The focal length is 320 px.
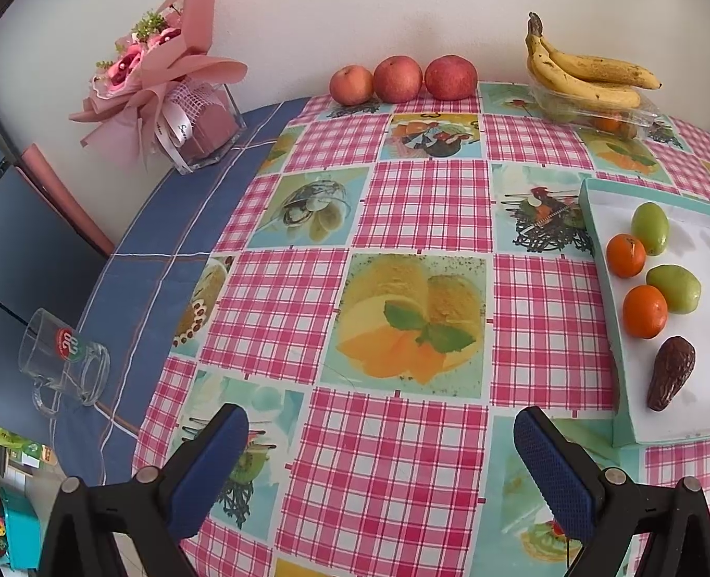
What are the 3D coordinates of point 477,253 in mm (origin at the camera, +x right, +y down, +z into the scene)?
(99, -30, 247)

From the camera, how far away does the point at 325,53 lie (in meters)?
0.452

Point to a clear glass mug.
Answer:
[63, 363]

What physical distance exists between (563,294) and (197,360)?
316 millimetres

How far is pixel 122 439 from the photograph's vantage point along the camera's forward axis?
23.7 centimetres

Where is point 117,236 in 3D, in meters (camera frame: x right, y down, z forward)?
(-1.092, -0.259, 1.160)

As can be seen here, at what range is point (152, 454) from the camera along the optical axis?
21.9 centimetres

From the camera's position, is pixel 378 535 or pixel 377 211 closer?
pixel 378 535

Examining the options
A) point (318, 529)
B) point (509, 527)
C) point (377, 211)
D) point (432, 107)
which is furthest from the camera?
point (432, 107)

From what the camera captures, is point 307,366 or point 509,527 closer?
point 509,527

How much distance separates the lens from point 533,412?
0.280ft

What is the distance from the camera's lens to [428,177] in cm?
31.0

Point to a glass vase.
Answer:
(211, 130)

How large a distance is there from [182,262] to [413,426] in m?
0.321

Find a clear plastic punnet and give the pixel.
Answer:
(602, 115)

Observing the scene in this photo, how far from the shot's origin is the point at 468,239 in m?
0.257

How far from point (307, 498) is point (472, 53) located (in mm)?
599

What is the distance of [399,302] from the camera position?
0.793ft

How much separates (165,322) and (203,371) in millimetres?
94

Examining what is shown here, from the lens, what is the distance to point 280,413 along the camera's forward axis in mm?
217
